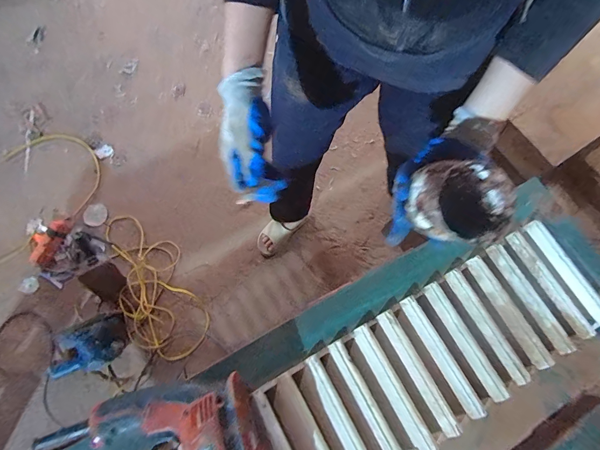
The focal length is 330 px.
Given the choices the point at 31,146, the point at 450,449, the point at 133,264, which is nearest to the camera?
the point at 450,449

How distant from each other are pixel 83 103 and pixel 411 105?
4.593ft

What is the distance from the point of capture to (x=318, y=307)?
0.47 meters

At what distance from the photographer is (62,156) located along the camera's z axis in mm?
1294

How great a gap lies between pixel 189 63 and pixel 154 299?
1.04 metres

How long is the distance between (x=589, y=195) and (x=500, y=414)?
130.6 centimetres

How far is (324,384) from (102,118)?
4.614 ft

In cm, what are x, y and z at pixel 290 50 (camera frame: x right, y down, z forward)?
(-1.6, -28.5, 53.9)

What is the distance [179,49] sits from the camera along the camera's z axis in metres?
1.50

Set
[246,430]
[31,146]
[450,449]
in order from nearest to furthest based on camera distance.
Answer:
[246,430]
[450,449]
[31,146]

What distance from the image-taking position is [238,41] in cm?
37.6

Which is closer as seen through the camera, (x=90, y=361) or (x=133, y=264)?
(x=90, y=361)

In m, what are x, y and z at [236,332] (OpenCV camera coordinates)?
(-0.212, 0.359, 1.098)

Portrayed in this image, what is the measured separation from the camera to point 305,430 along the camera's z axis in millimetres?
423

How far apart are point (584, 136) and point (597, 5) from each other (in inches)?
44.23

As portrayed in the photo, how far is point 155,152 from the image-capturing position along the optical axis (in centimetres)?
132.2

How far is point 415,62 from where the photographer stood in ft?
1.48

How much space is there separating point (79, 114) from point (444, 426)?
1.60m

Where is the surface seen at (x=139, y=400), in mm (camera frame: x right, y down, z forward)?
(-192, 210, 395)

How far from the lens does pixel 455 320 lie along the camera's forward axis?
1.542ft

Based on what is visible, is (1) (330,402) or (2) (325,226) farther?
(2) (325,226)

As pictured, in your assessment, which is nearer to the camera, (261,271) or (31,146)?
(261,271)

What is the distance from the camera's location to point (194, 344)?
3.595 feet
